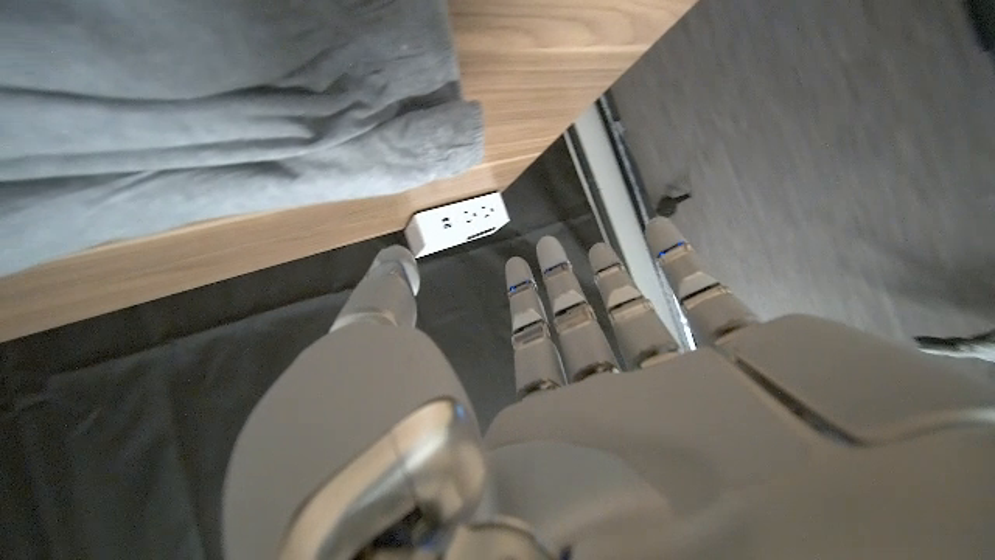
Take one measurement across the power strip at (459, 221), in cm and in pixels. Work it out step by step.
Physical span ~ 14.9 cm
Edges: (408, 238), (506, 207)
Span in the image = sqrt((506 - 408)**2 + (238 - 207)**2) = 103 px
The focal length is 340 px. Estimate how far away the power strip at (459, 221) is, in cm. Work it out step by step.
Depth = focal length * physical span / span in the image = 340 * 14.9 / 103 = 49.2 cm
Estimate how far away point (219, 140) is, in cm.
15.3
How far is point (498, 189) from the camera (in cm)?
50.7
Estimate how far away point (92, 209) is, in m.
0.175
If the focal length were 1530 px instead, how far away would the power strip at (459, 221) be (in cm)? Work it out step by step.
Depth = focal length * physical span / span in the image = 1530 * 14.9 / 103 = 221.3 cm
